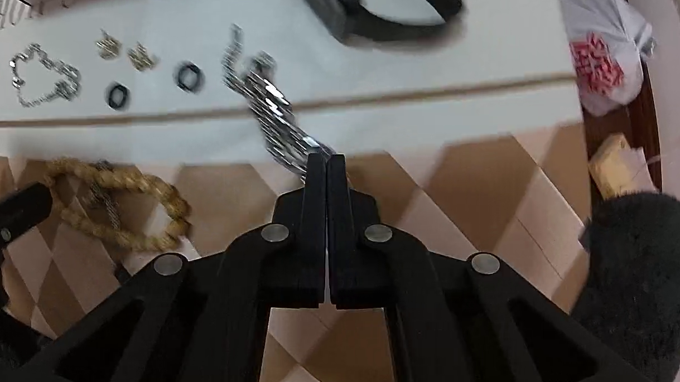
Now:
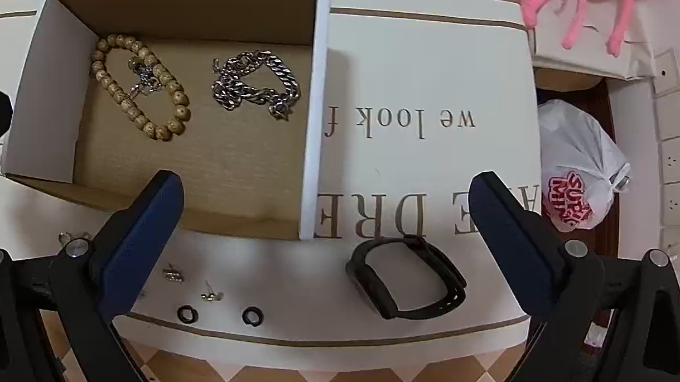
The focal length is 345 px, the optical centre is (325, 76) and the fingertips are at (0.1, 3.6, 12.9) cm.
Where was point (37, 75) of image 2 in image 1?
out of view
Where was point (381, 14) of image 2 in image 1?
out of view
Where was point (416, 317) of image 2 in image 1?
[406, 45]
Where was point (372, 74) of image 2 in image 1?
out of view
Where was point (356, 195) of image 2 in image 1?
out of view
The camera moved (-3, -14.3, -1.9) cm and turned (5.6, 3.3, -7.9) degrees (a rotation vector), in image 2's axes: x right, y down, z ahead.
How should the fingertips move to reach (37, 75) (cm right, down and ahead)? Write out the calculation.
In image 1: out of view, so can't triangulate
Depth by eye ≈ 15.6 cm
Right of the camera ≈ -17.6 cm
Down from the camera ≈ 0.0 cm
Offset = (right, down, depth) - fingertips = (-17.6, 0.0, 15.6) - (0.1, 3.6, 12.9) = (-17.7, -3.6, 2.7) cm
Is that point where the fingertips would close? no
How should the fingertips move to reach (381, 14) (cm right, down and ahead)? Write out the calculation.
In image 1: out of view, so can't triangulate
Depth by eye ≈ 24.2 cm
Right of the camera ≈ 4.1 cm
Down from the camera ≈ -4.4 cm
Offset = (right, down, depth) - fingertips = (4.1, -4.4, 24.2) - (0.1, 3.6, 12.9) = (4.0, -8.0, 11.3) cm
Is that point where the fingertips would close? no
